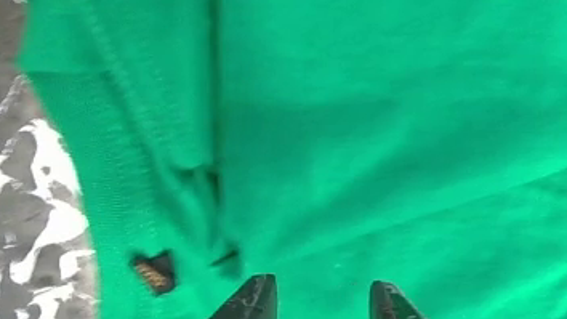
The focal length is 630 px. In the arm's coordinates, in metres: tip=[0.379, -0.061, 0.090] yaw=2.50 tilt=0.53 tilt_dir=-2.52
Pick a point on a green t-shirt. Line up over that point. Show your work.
Green t-shirt: pixel (505, 76)
Where the gripper would land: (296, 221)
Offset right in the picture ≈ 0.074 m
Offset up in the picture ≈ 0.041 m
Picture right, in the arm's axes = (cos(yaw), sin(yaw)) = (cos(2.50), sin(2.50)) = (-0.801, 0.598)
Picture up, in the arm's axes = (-sin(yaw), cos(yaw)) = (-0.598, -0.801)
Move = offset right × picture right + offset up × picture up = 0.074 × (-0.801, 0.598) + 0.041 × (-0.598, -0.801) = (-0.084, 0.011) m
Target = tip + move = (0.379, -0.061) + (-0.084, 0.011) = (0.295, -0.050) m
Distance to move = √((-0.084)² + 0.011²) = 0.085 m
Lined up before moving (within 0.02 m)? 0.085 ≥ 0.02, so no
